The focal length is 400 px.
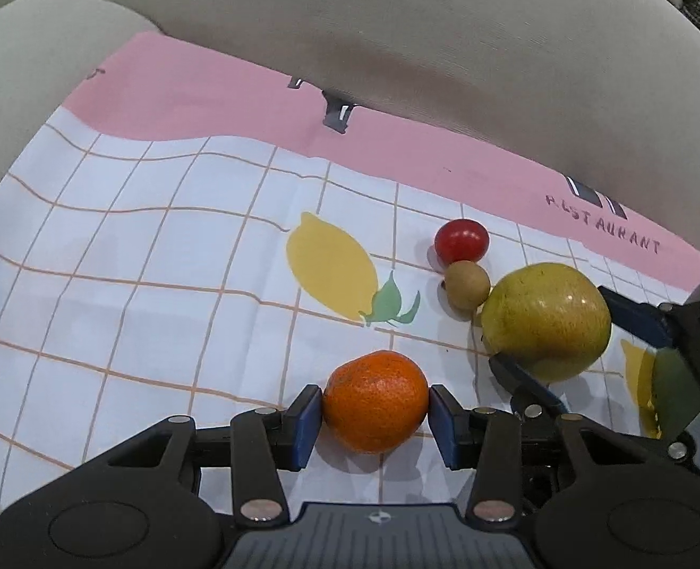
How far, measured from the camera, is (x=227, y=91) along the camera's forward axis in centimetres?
29.2

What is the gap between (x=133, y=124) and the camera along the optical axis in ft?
0.831

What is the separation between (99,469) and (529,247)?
0.282m

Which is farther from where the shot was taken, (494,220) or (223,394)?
(494,220)

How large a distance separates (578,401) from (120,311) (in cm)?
25.6

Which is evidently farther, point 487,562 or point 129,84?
point 129,84

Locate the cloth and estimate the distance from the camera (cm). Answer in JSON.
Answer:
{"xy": [165, 275], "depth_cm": 18.5}

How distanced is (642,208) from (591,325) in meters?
0.348

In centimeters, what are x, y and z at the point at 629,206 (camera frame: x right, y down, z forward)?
(33.5, -9.8, 38.8)

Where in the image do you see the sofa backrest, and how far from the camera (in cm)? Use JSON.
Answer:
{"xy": [430, 42], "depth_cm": 31.5}

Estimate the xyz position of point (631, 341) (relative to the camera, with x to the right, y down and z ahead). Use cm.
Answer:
(21.0, 4.1, 24.0)

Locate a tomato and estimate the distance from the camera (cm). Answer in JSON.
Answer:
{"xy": [462, 239], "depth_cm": 21.9}

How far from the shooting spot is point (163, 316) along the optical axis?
17.3 cm

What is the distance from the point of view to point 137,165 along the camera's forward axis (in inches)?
9.22

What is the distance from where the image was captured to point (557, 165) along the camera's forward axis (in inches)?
14.63

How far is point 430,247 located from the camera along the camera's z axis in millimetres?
240

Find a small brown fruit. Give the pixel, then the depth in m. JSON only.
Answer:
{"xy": [466, 285], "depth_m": 0.205}

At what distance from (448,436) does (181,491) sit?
78mm

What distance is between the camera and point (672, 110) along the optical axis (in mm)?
312

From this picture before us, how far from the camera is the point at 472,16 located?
0.297 m

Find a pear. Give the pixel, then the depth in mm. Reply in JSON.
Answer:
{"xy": [547, 321], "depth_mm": 165}

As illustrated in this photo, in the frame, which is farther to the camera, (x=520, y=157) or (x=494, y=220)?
(x=520, y=157)
